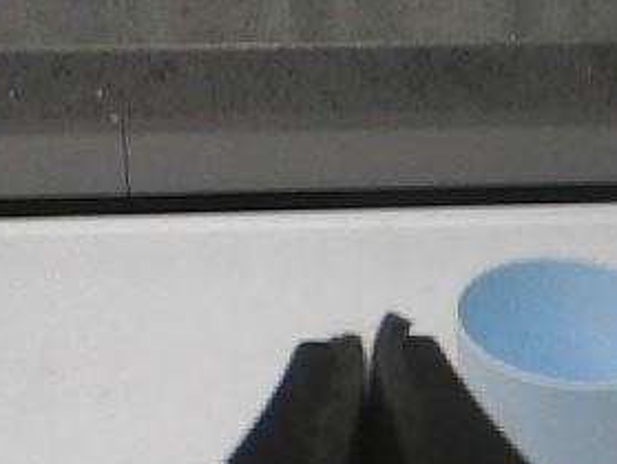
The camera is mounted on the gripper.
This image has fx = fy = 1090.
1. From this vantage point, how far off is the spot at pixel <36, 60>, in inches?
21.3
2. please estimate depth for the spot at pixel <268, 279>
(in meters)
0.530
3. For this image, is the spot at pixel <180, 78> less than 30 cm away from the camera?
Nope
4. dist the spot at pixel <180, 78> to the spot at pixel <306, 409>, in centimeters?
46.5
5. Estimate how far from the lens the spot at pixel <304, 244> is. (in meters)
0.558
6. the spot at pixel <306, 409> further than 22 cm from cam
Nope
